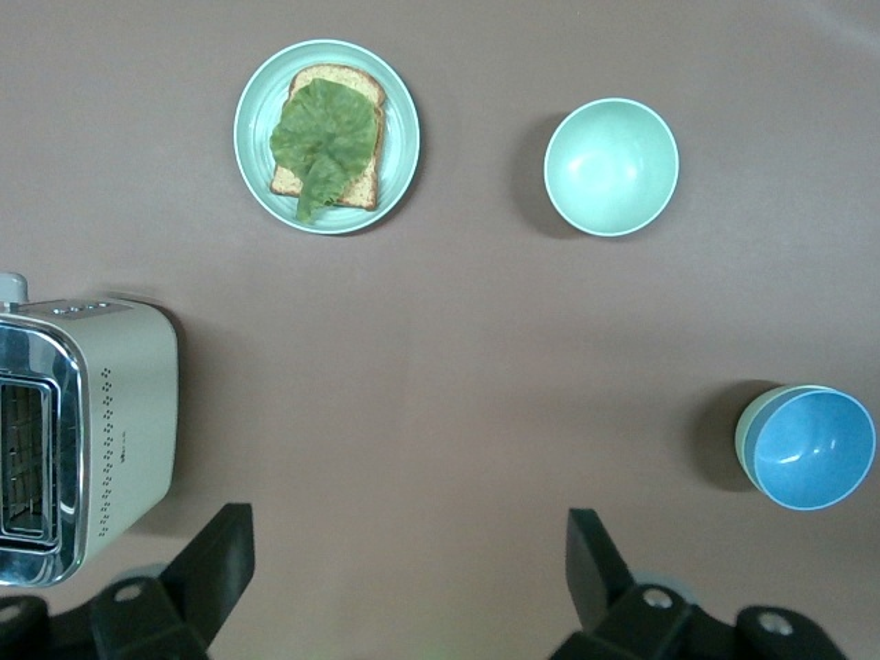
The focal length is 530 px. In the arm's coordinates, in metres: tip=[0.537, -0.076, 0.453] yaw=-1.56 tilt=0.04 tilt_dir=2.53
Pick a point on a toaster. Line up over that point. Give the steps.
Toaster: at (87, 363)
Where the gripper would land: (444, 343)
Offset right in the picture ~ -0.306 m
Offset up in the picture ~ 0.010 m, after correcting for the viewing angle (in raw pixels, the point is below the landing spot)
Picture right, in the arm's axes = (cos(yaw), sin(yaw)) = (cos(-1.56), sin(-1.56)) = (0.011, -1.000)
Picture up, in the arm's axes = (-sin(yaw), cos(yaw)) = (1.000, 0.011)
Move = offset right * picture right + offset up * picture up = -0.306 * (0.011, -1.000) + 0.010 * (1.000, 0.011) = (0.007, 0.306) m
Target = tip + move = (0.537, -0.076) + (0.007, 0.306) = (0.544, 0.230) m
Distance to move = sqrt(0.007**2 + 0.306**2) = 0.306 m
Lined up already (within 0.02 m)? 0.306 >= 0.02, so no
